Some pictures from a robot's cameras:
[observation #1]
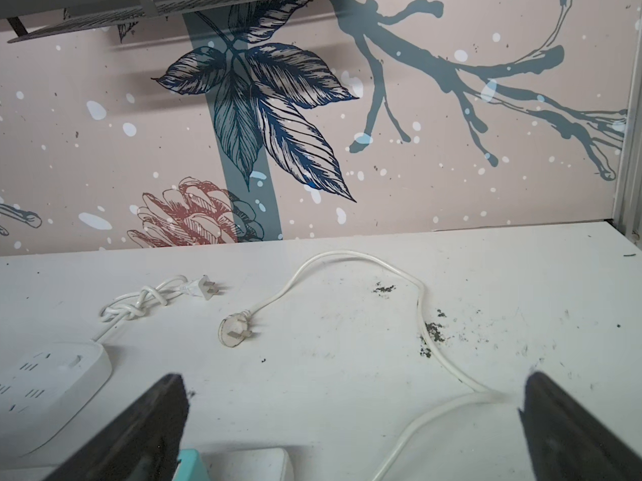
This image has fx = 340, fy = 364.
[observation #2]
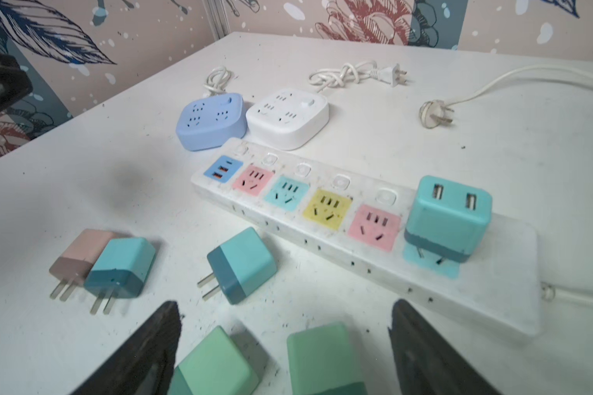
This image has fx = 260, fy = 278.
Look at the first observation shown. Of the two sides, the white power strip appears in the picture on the left.
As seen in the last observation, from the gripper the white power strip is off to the right.
